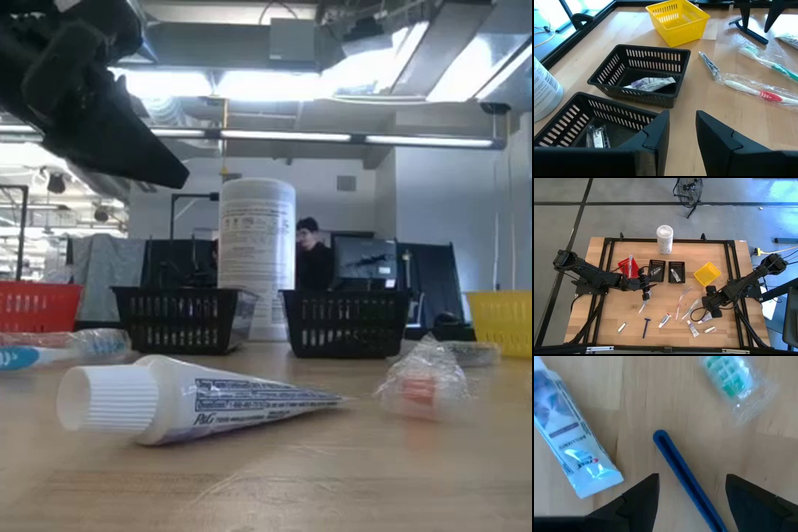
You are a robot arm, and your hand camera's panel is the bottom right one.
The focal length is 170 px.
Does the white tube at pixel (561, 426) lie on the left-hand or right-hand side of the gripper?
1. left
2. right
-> 1. left
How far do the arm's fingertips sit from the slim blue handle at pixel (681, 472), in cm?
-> 1.4 centimetres
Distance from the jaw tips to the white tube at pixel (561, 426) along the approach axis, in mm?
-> 7 millimetres
